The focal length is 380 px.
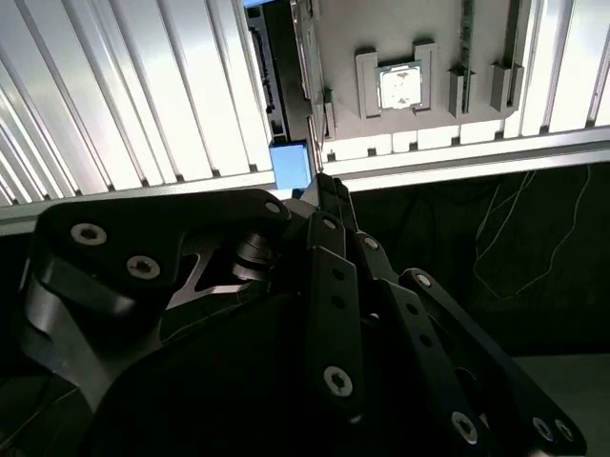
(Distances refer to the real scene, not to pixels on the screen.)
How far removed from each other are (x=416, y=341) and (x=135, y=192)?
39.3 centimetres

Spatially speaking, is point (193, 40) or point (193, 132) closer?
point (193, 40)

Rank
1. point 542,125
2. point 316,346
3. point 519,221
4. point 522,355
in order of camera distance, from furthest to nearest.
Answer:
1. point 522,355
2. point 519,221
3. point 542,125
4. point 316,346

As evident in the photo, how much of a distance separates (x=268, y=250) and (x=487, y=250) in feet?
4.964

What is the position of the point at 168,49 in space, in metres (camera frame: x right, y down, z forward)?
(-0.118, -0.155, 0.326)

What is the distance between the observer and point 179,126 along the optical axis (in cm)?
36.5

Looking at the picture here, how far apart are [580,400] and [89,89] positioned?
1.936 meters

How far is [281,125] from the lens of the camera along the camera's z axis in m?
0.203

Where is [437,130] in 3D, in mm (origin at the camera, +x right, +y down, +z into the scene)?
(126, -90, 355)

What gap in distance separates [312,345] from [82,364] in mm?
44

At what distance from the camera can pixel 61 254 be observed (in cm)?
6.8

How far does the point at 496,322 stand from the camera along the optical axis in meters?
1.626

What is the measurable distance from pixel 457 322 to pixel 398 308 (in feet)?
0.083

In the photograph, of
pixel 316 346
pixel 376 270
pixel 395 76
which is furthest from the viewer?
pixel 395 76

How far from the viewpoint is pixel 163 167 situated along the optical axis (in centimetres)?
38.9

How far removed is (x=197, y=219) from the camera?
94 millimetres

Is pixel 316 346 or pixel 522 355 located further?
pixel 522 355

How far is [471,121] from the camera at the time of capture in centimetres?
34.1

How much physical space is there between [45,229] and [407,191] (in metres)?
1.319

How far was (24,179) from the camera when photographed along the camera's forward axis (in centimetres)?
40.6

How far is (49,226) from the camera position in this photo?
71mm

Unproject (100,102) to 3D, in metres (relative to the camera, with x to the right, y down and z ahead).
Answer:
(-0.194, -0.118, 0.356)

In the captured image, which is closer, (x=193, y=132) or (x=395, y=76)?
(x=395, y=76)
